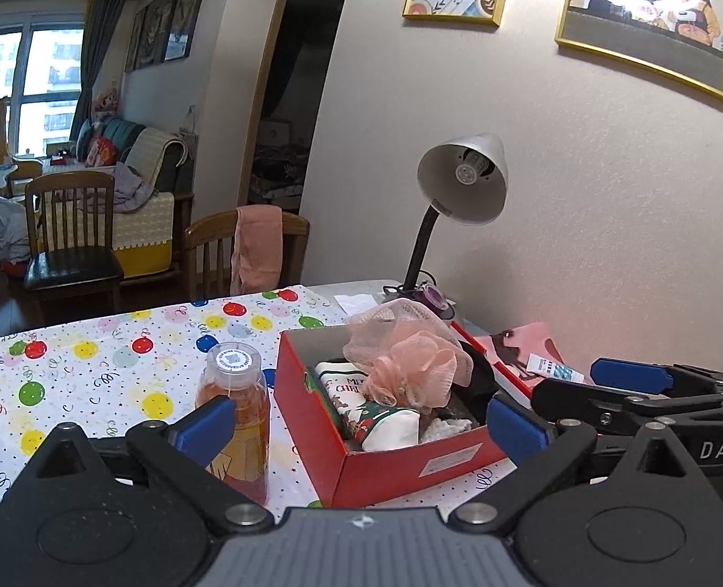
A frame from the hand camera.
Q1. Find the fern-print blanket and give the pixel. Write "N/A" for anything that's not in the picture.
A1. N/A

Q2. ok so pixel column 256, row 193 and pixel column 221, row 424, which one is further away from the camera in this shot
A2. pixel column 256, row 193

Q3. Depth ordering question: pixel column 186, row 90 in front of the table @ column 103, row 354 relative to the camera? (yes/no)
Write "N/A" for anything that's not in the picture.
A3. no

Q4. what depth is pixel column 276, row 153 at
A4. 372.4cm

